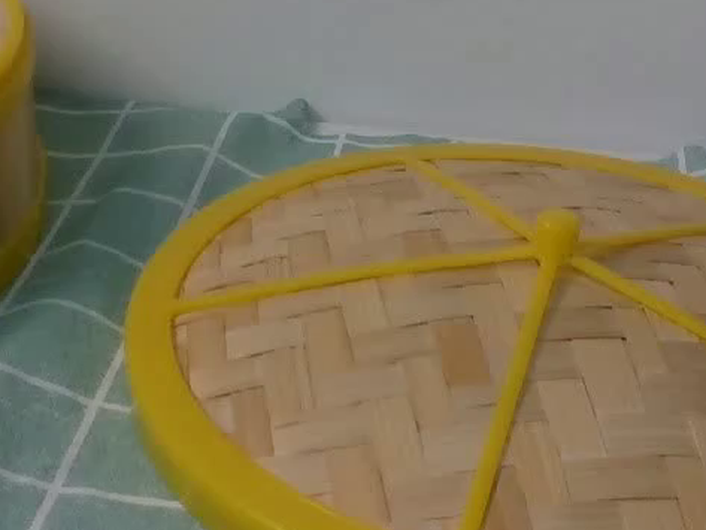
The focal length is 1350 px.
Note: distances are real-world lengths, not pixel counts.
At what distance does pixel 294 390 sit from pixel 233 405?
1.7 cm

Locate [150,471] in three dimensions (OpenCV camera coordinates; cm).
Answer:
(-5.6, 5.7, 37.2)

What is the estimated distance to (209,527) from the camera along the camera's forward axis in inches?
13.72

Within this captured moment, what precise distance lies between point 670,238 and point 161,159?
0.201 m

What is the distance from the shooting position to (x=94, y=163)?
0.528m

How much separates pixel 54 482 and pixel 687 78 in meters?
0.320

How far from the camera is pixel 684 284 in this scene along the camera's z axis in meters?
0.418

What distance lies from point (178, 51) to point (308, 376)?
0.786ft

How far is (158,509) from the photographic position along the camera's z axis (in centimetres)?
35.7

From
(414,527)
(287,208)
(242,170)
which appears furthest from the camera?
(242,170)

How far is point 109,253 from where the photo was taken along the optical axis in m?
0.469

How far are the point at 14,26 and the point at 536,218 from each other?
0.185 m

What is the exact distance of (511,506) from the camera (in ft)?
1.095

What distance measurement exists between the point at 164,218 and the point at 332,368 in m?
0.135

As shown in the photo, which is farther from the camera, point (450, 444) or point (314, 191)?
point (314, 191)

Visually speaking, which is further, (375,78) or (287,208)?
(375,78)

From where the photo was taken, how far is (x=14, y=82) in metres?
0.441

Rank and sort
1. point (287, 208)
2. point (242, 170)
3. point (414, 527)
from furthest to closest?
point (242, 170), point (287, 208), point (414, 527)

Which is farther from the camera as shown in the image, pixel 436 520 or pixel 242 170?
pixel 242 170

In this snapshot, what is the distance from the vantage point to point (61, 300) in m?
0.439

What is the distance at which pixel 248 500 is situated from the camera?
337mm

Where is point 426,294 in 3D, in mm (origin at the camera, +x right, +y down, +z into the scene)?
(22, 9, 408)

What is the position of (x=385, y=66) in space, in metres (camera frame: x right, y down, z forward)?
(0.014, -0.082, 0.568)
